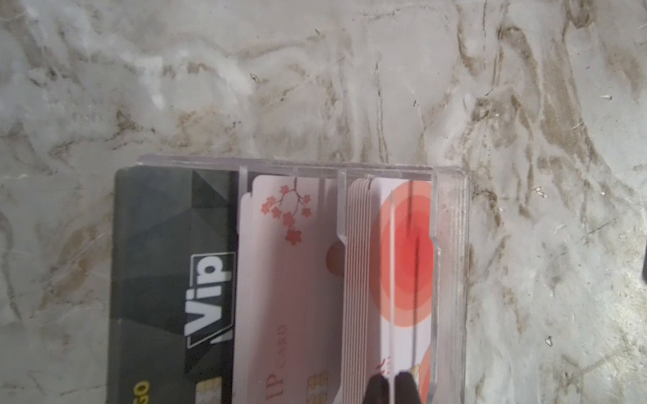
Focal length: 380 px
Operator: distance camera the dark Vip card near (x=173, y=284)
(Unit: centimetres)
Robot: I'd say 14 centimetres.
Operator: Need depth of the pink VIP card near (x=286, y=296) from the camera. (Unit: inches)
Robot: About 5 inches from the camera.
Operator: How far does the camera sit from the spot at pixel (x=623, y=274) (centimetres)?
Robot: The camera is 15 centimetres from the spot at pixel (x=623, y=274).
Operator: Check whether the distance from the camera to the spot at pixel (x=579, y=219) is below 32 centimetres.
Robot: Yep
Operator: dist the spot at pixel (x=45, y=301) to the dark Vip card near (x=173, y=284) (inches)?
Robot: Straight line: 5 inches.
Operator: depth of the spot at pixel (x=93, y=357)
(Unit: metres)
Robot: 0.22 metres or so.
